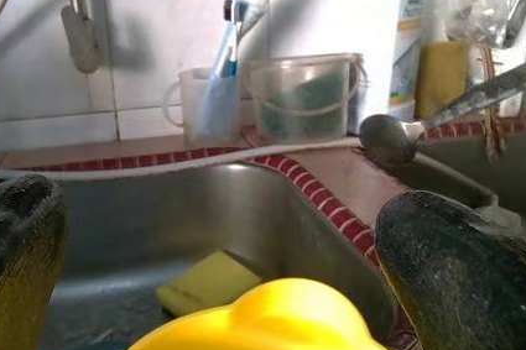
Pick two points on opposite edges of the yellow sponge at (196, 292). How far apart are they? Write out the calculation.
Physical size ~ 9.8 cm
Opposite edges: (169, 310), (241, 265)
Size in pixels = sqrt((241 - 169)**2 + (310 - 265)**2) = 85 px
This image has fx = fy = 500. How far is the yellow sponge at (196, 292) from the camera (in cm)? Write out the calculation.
Distance from the camera = focal length * physical size / size in pixels = 500 * 9.8 / 85 = 57.6 cm
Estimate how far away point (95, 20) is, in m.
0.568
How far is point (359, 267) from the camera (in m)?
0.369
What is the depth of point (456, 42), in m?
0.619
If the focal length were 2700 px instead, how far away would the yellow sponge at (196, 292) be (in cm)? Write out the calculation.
Distance from the camera = focal length * physical size / size in pixels = 2700 * 9.8 / 85 = 311.3 cm
